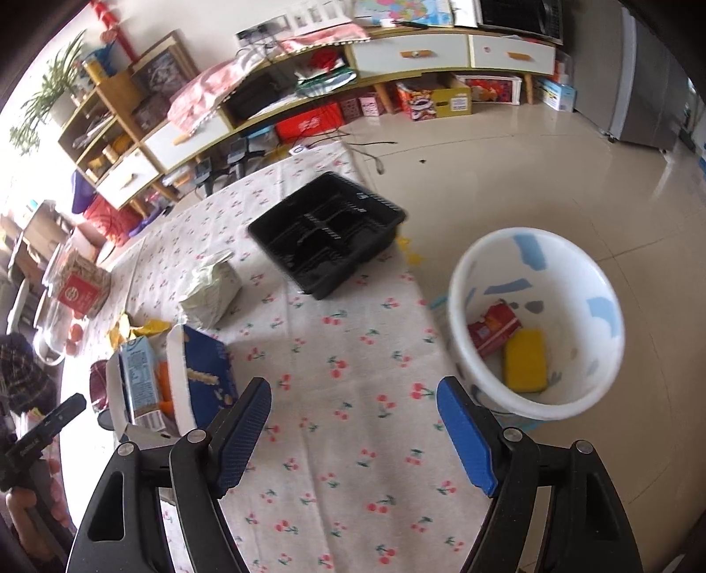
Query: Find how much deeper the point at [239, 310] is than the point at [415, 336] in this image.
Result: approximately 4.8 centimeters
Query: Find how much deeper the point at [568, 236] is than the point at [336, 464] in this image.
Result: approximately 36.1 centimeters
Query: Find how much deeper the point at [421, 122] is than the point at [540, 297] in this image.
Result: approximately 57.9 centimeters
